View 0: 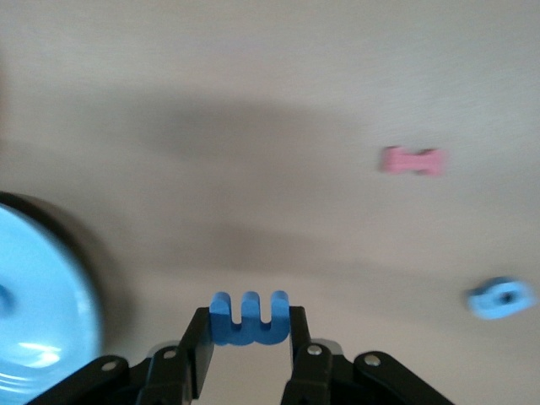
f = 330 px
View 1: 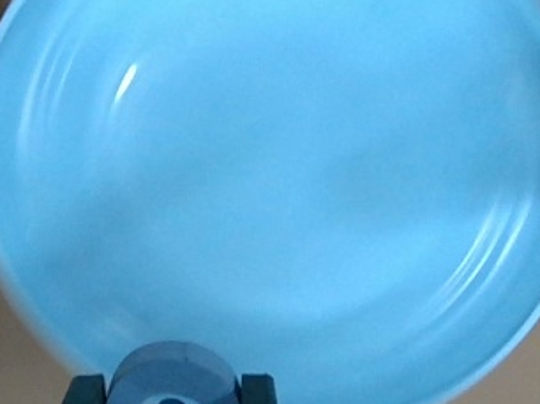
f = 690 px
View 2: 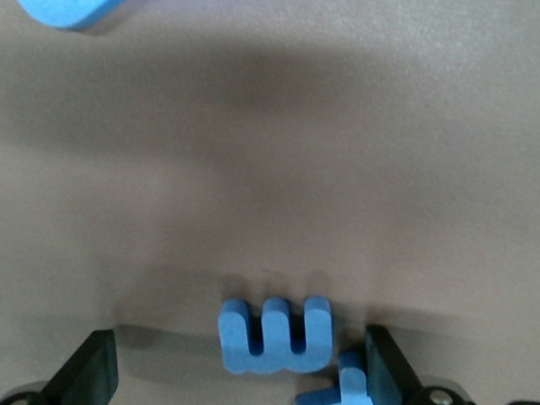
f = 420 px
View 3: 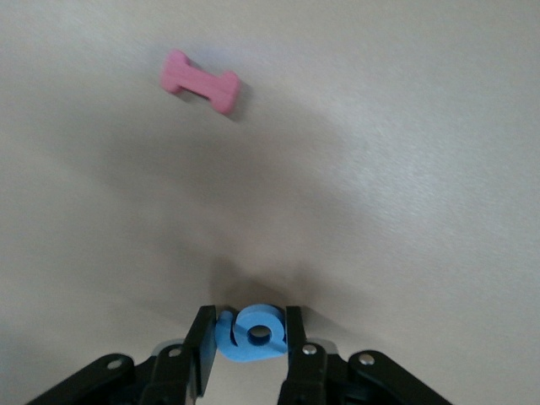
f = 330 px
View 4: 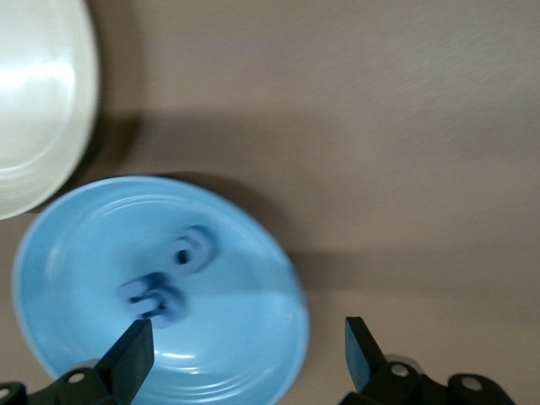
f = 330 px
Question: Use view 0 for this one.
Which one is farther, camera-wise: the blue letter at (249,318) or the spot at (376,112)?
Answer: The spot at (376,112)

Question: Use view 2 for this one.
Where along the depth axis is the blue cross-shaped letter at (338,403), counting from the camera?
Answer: 6 inches

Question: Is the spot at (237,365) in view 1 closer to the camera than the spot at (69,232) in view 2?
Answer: No

